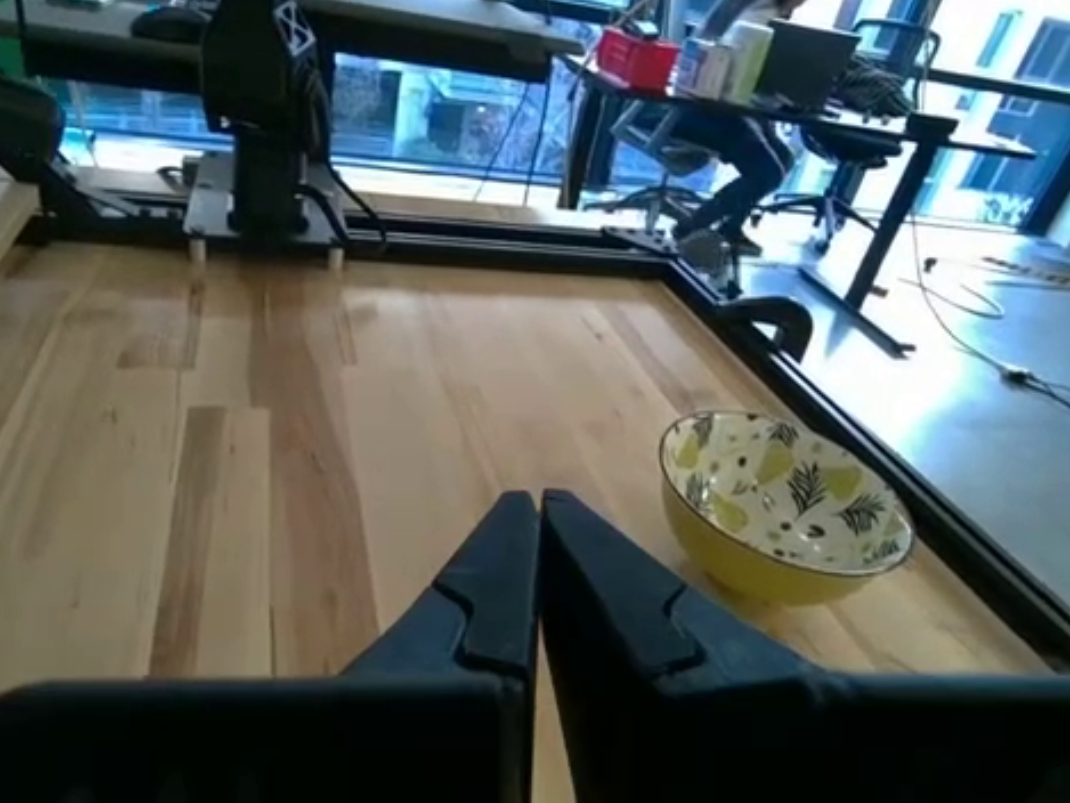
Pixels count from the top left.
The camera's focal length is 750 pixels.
Please work out how wide the patterned bowl at (790, 525) is. (Unit: centimetres) A rough figure will do. 12cm
The patterned bowl at (790, 525) is how far from the camera? (Unit: centimetres) A rough figure will do. 39cm
